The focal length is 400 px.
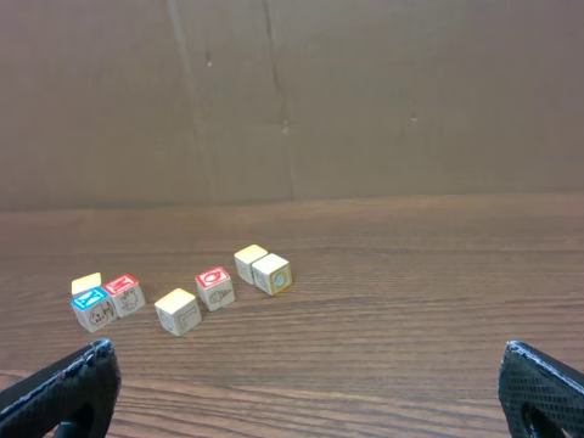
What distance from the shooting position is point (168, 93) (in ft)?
2.048

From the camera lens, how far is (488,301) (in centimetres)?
37.1

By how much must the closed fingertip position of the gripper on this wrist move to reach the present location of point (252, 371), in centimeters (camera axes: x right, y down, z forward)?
(-3.7, 9.5, 24.2)

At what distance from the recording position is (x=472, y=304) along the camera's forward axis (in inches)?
14.53

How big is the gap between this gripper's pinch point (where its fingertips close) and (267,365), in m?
0.263

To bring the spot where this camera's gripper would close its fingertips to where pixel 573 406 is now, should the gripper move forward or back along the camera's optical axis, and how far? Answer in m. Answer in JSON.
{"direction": "back", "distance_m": 0.027}

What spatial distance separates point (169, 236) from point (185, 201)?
0.417 feet

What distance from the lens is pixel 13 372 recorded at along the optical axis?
1.239 ft

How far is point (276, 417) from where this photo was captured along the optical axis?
0.961 ft

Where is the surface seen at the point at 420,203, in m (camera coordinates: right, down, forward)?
(0.191, -0.022, 0.581)

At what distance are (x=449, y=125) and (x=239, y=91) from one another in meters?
0.312

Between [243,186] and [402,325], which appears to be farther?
[243,186]

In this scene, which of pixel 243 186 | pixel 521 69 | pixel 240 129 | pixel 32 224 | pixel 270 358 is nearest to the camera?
pixel 270 358

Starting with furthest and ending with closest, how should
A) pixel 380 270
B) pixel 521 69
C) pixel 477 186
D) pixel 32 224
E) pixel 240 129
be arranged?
1. pixel 32 224
2. pixel 240 129
3. pixel 477 186
4. pixel 521 69
5. pixel 380 270

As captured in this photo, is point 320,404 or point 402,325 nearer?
point 320,404

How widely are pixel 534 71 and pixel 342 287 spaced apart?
0.379 m

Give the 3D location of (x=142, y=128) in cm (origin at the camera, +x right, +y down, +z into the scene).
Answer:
(-24.7, -15.1, 66.4)

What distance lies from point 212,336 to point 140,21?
472 mm

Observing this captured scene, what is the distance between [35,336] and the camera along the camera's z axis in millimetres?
423

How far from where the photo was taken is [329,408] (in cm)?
29.3

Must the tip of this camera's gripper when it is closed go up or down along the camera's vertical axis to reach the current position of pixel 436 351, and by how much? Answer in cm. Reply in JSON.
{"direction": "down", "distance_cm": 7.6}

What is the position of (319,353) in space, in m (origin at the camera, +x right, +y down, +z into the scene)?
(0.024, 0.117, 0.344)

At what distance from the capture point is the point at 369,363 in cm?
32.6

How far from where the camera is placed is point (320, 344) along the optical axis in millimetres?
353

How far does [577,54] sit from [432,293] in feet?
1.197

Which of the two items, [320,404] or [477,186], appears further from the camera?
[477,186]

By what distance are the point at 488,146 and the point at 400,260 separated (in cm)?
23.7
